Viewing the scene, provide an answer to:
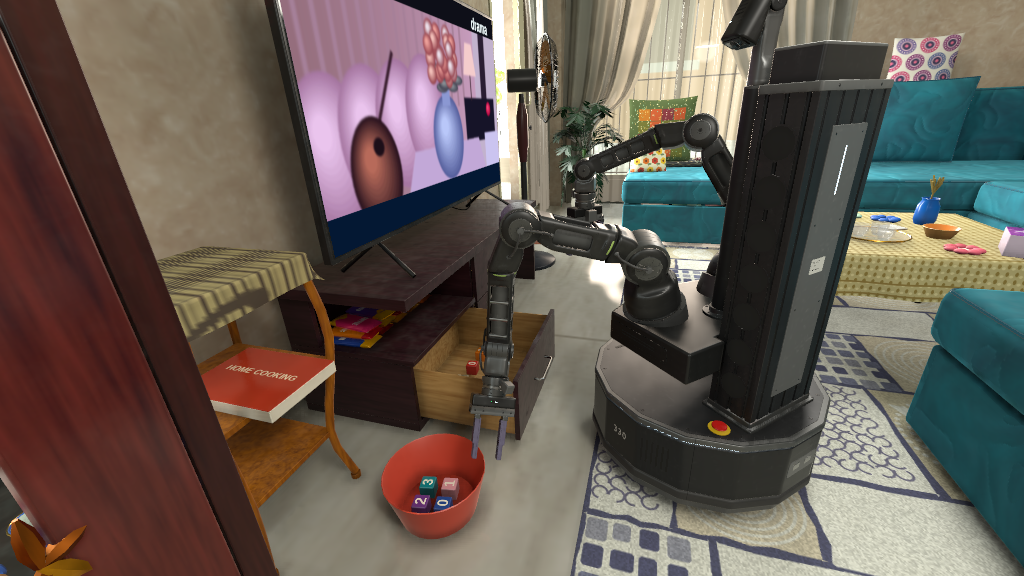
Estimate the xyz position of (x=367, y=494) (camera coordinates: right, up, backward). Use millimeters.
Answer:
(-395, -564, -1148)

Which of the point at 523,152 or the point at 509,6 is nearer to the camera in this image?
the point at 523,152

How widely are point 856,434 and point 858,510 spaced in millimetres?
317

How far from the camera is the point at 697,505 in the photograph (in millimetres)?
1019

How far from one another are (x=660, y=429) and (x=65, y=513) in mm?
971

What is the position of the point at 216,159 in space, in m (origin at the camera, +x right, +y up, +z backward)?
(-0.833, 0.362, -1.184)

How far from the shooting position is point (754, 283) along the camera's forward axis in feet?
2.837

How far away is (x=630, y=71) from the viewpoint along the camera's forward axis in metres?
3.935

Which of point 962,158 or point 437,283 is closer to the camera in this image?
point 437,283

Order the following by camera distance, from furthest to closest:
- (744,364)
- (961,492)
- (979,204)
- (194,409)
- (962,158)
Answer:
(962,158)
(979,204)
(961,492)
(744,364)
(194,409)

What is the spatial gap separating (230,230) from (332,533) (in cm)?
89.2

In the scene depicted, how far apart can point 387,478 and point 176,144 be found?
101.4 cm

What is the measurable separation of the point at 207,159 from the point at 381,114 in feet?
1.620

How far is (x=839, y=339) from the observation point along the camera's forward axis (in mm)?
1773

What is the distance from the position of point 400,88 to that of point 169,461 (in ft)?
4.131

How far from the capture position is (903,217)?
75.39 inches

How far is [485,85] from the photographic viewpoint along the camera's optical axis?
2065 millimetres

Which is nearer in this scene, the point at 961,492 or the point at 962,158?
the point at 961,492

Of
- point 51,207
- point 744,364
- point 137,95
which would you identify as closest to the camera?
point 51,207

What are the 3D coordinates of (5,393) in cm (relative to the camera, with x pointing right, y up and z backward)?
(-39.7, -8.3, -33.0)

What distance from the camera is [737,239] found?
2.880 ft

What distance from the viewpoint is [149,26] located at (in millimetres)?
1005

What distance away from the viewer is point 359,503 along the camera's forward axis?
1.122 m
